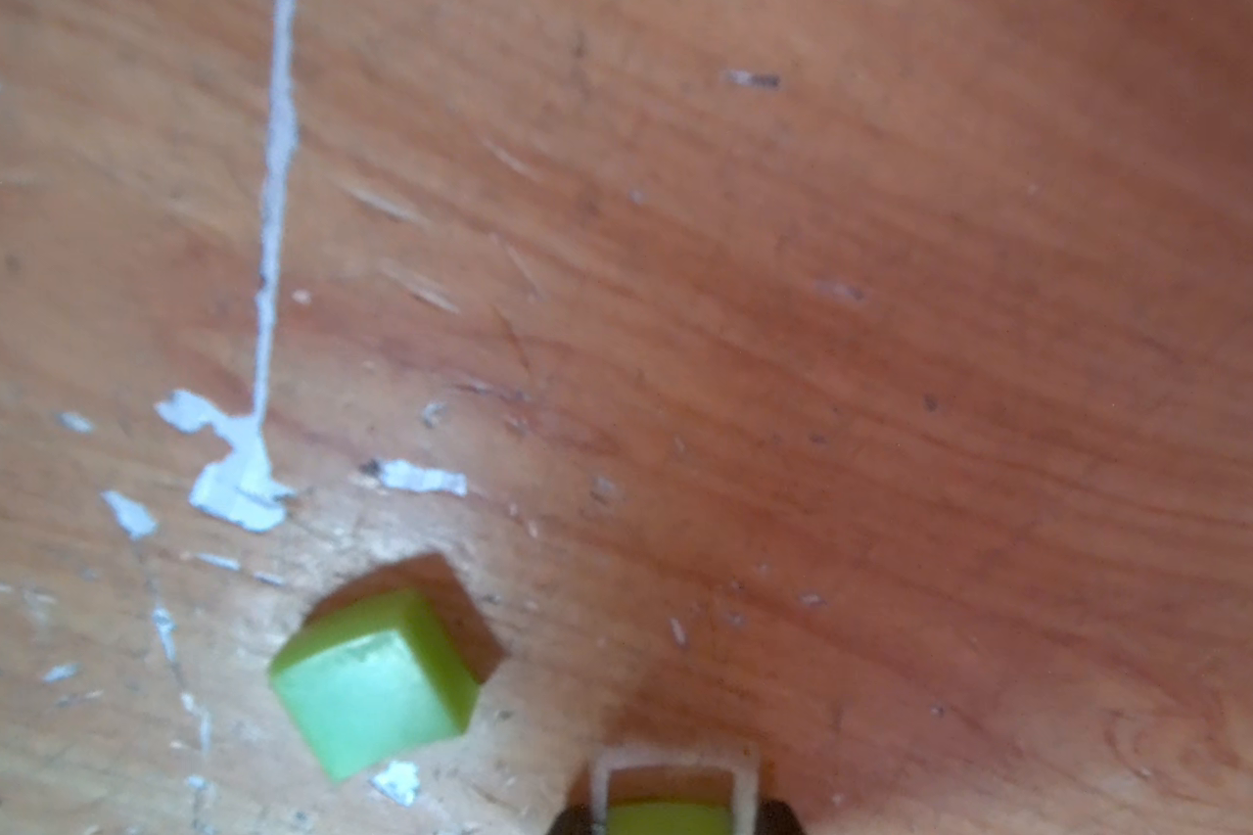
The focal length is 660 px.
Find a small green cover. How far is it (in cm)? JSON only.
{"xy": [373, 684], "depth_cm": 7.8}
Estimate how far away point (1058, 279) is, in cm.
7.6
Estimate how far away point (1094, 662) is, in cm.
9.3
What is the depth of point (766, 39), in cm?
6.6
